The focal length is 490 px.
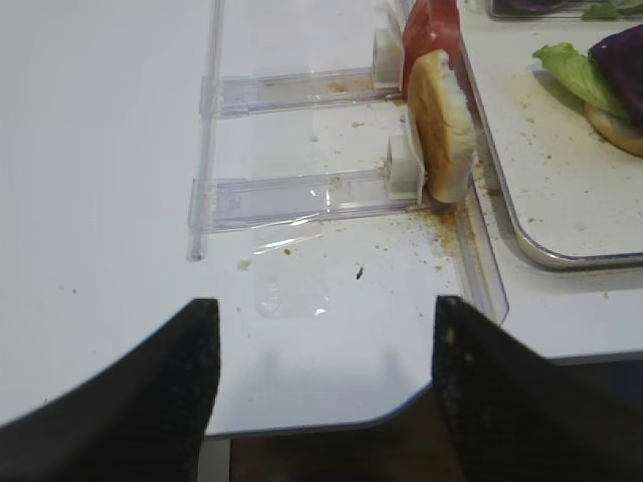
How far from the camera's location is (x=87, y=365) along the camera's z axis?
0.28m

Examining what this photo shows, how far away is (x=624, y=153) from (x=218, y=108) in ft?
0.95

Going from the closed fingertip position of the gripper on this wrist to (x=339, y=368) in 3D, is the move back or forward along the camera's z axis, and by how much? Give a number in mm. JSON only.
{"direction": "forward", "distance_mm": 150}

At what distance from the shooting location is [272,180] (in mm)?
344

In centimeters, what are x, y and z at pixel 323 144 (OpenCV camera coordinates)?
(0.0, -5.4, 35.8)

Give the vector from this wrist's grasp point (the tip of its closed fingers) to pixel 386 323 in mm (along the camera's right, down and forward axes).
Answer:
(35, 33, 162)

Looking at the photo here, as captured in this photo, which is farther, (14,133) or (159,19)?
(159,19)

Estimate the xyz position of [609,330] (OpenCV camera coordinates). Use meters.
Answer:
(0.157, 0.062, 0.272)

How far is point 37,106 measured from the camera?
0.40m

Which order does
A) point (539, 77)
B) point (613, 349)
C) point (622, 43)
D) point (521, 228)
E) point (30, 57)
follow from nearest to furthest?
point (613, 349) → point (521, 228) → point (622, 43) → point (539, 77) → point (30, 57)

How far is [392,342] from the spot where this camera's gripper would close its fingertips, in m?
0.17

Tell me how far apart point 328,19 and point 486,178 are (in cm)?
21.0

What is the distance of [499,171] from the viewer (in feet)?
1.05

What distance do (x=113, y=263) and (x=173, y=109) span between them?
13.5 centimetres

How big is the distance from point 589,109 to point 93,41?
408mm

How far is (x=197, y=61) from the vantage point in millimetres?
417

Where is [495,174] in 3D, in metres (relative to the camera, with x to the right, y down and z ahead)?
(0.116, -0.030, 0.332)

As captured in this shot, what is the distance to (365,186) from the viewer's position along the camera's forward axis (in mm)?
335

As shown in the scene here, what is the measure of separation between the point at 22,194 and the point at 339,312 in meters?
0.24

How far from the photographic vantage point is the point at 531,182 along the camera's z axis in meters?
0.33

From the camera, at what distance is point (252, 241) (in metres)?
0.32

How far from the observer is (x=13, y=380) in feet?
0.92

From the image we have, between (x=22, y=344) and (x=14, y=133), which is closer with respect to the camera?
(x=22, y=344)

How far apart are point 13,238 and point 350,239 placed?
225mm

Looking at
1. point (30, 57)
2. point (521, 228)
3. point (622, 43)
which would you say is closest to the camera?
point (521, 228)

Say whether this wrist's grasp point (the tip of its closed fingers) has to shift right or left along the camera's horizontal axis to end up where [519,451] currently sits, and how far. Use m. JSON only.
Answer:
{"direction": "right", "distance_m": 0.028}

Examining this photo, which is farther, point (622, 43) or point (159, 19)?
point (159, 19)
